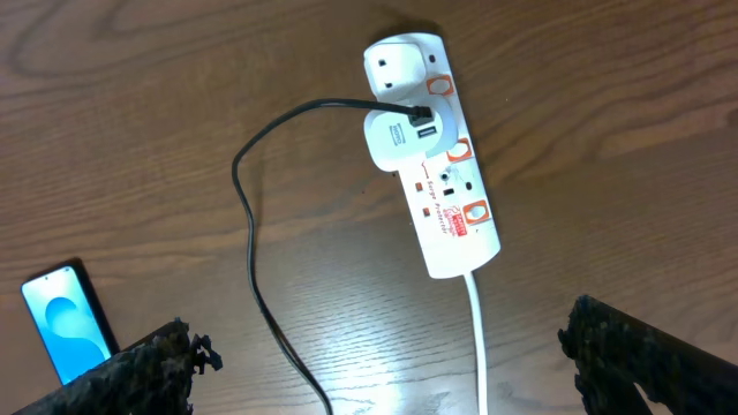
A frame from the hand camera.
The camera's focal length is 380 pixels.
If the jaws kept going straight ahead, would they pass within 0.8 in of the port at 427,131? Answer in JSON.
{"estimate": false}
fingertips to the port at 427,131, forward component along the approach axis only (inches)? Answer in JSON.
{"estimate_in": 8.0}
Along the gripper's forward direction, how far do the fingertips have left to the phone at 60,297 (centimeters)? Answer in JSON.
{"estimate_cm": 23.8}
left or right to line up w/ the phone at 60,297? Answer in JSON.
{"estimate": "left"}
